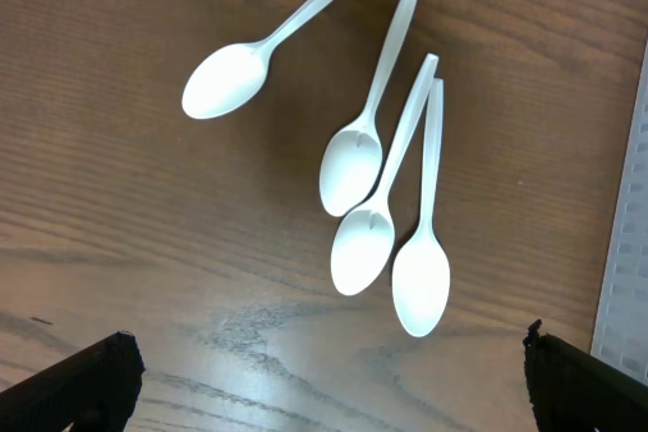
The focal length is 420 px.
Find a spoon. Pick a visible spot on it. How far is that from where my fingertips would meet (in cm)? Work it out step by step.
Where the fingertips would meet: at (324, 357), depth ≈ 9.5 cm
Spoon: at (364, 239), depth ≈ 27.1 cm
Ahead = object depth - fingertip depth = 27.1 - 9.5 = 17.6 cm
Right of the fingertips ≈ 2.4 cm
Down from the fingertips ≈ -1.5 cm
Straight-line distance = sqrt(ahead^2 + right^2 + down^2) = sqrt(17.6^2 + 2.4^2 + (-1.5)^2) = 17.8 cm
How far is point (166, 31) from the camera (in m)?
0.273
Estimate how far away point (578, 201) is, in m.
0.284
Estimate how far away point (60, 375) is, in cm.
7.1
